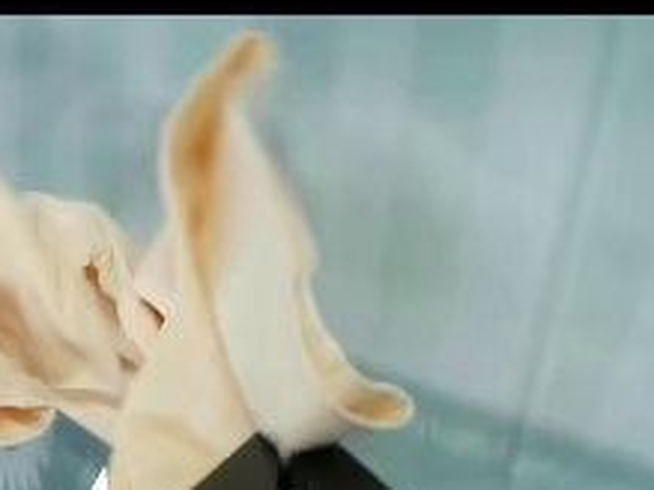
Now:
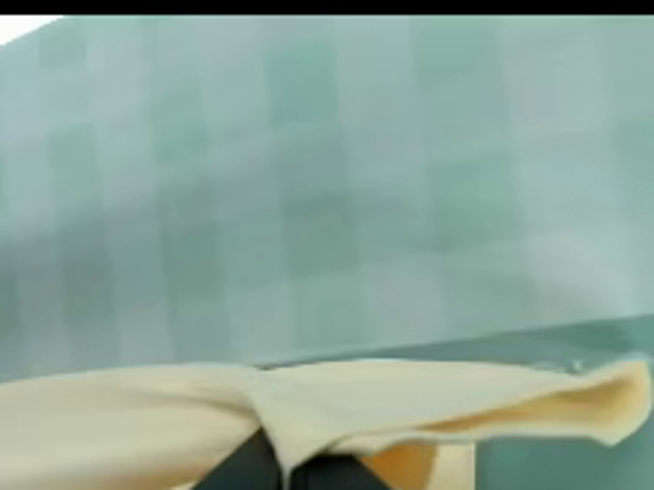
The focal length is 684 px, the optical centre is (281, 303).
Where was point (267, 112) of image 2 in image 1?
out of view
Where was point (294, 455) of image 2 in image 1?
moved
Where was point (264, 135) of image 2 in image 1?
out of view
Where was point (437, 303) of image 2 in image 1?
out of view
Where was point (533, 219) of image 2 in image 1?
out of view
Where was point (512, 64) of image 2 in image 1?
out of view
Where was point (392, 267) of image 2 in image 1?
out of view
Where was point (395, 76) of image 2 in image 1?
out of view
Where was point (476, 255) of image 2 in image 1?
out of view
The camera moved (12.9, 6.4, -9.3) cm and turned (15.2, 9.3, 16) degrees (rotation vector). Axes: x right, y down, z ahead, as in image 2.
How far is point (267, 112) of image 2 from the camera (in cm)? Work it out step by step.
Same point in image 1: out of view, so can't triangulate
Estimated depth ≈ 36.8 cm
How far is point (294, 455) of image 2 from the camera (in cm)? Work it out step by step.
Same point in image 1: it moved, so can't triangulate
Estimated depth ≈ 17.1 cm
